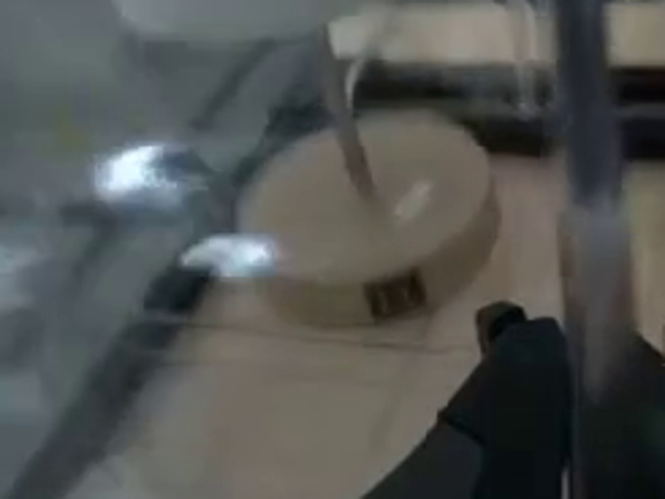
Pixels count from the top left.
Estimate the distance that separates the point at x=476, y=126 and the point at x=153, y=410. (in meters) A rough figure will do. Approximately 0.26 m.
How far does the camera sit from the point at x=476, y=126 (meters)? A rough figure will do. Approximately 0.57 m.
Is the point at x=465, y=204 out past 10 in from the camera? Yes.
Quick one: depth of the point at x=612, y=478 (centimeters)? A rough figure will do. Approximately 8 cm.
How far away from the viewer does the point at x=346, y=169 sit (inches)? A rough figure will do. Approximately 21 in.
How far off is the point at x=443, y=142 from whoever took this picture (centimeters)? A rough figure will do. Approximately 53 cm.
